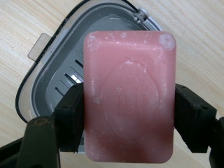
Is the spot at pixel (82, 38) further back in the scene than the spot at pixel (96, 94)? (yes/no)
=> yes
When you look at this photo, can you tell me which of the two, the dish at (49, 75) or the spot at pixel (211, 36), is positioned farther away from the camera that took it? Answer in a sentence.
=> Of the dish at (49, 75) and the spot at pixel (211, 36), the one sitting further away is the spot at pixel (211, 36).
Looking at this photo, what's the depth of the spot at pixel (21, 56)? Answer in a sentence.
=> The spot at pixel (21, 56) has a depth from the camera of 16.8 centimeters.
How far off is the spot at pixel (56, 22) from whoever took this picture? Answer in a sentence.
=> The spot at pixel (56, 22) appears at a camera distance of 16.1 centimeters.
